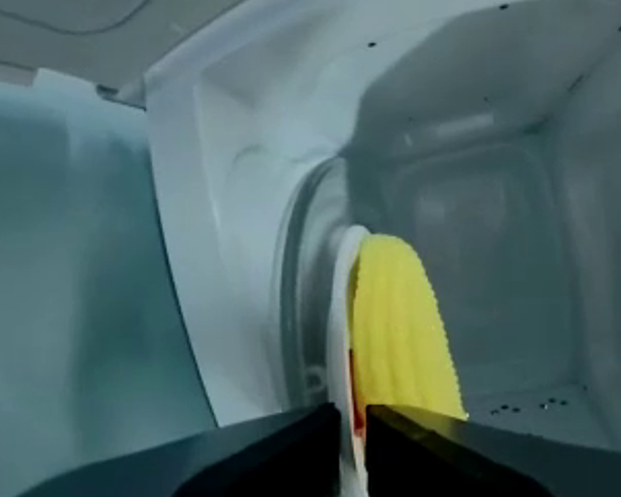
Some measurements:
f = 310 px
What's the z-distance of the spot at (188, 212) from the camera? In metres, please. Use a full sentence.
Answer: In camera coordinates, the spot at (188, 212) has a depth of 0.104 metres.
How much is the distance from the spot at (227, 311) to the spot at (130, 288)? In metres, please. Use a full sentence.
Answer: The 3D distance between the spot at (227, 311) and the spot at (130, 288) comes to 0.042 metres.
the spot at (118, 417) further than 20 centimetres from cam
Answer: No.
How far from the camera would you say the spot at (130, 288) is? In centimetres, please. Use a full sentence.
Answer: Relative to the camera, the spot at (130, 288) sits at a depth of 11.2 centimetres.
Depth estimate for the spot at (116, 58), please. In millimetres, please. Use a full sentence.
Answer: The camera sees the spot at (116, 58) at a depth of 83 millimetres.
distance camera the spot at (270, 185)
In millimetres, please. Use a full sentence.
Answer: In this image, the depth of the spot at (270, 185) is roughly 125 millimetres.
